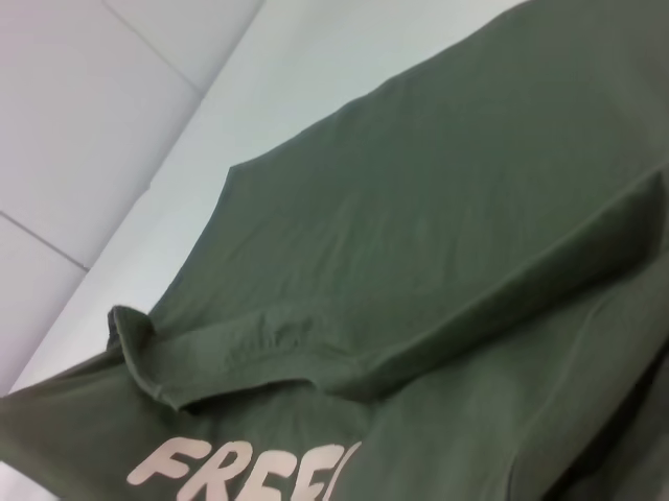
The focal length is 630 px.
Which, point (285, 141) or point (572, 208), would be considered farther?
point (285, 141)

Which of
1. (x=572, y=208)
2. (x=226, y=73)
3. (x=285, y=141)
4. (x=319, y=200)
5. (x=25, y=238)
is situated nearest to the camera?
(x=572, y=208)

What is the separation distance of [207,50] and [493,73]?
0.819 m

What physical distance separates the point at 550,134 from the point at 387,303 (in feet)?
0.468

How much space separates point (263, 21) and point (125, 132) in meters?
0.328

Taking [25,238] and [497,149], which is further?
[25,238]

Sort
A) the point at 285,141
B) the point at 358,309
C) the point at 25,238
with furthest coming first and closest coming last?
the point at 25,238, the point at 285,141, the point at 358,309

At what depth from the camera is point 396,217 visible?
1.468 ft

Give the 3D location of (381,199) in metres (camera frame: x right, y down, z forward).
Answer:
(0.031, -0.041, 0.478)

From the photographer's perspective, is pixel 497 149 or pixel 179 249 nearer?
pixel 497 149

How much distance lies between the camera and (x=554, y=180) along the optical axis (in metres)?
0.365

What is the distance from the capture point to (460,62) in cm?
51.3

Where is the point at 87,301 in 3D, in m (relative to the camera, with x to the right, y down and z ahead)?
(-0.338, 0.064, 0.854)

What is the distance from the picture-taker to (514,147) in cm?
40.3

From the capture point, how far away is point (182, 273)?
0.634 metres

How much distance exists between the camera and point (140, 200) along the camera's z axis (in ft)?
3.263

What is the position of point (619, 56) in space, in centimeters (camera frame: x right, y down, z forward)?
(16.6, -11.7, 38.0)

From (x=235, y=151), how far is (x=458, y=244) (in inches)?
18.90

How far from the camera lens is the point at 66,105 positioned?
3.190 ft

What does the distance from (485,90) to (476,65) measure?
4.0 cm

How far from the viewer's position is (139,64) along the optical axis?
106.6cm

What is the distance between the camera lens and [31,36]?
3.094 ft

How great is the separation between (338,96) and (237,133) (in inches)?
8.82
